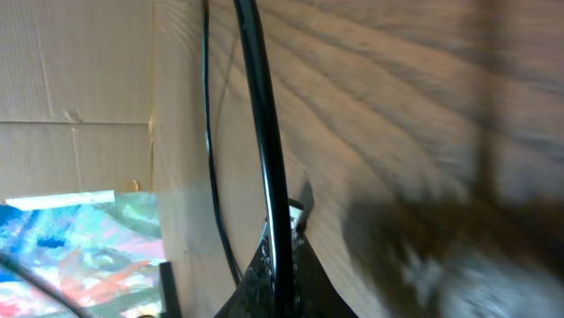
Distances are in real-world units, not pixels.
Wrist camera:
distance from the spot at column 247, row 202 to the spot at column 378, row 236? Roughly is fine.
About 10 centimeters

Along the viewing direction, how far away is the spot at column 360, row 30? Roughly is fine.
About 9 centimeters

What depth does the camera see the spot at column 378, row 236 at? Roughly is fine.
About 9 centimeters

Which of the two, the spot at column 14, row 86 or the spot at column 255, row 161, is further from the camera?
The spot at column 14, row 86

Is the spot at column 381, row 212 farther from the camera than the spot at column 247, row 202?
No

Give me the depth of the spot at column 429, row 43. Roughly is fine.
About 7 centimeters

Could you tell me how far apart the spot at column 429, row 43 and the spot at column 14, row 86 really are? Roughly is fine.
About 82 centimeters

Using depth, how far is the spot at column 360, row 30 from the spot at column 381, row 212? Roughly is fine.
About 6 centimeters

